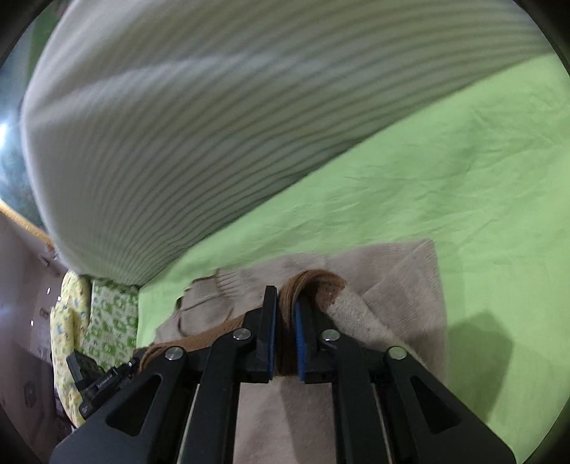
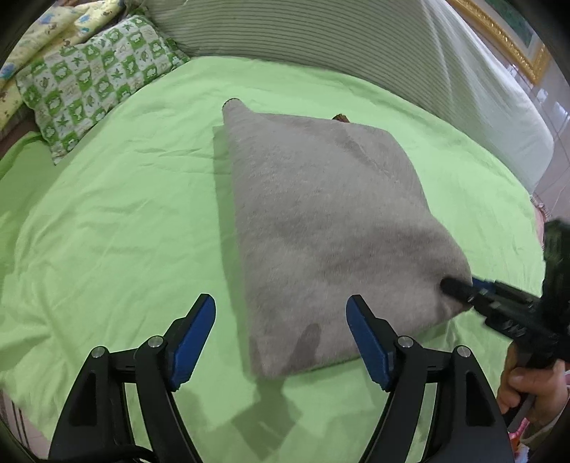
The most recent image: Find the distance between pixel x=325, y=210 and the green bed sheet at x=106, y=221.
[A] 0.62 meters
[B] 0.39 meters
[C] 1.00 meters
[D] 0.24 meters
D
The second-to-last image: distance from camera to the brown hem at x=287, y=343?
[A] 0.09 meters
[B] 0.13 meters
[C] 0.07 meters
A
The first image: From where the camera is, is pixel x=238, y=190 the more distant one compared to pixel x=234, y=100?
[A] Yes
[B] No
A
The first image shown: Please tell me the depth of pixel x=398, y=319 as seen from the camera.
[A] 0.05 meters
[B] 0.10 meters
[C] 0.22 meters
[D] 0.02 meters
B
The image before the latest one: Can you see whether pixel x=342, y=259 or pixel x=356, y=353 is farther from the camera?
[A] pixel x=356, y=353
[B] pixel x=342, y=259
B
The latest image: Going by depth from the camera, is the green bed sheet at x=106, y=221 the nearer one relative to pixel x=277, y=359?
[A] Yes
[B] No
B
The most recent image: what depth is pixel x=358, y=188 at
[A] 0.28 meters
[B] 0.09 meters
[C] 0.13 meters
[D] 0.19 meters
D
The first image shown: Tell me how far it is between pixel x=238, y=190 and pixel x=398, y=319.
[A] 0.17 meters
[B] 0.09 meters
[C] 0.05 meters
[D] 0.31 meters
A
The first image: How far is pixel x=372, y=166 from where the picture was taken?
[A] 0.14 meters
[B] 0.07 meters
A
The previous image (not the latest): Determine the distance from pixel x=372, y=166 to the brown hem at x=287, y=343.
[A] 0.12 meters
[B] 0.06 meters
A
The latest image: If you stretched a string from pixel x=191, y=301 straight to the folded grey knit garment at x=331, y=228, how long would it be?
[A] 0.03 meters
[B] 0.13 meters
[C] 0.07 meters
B
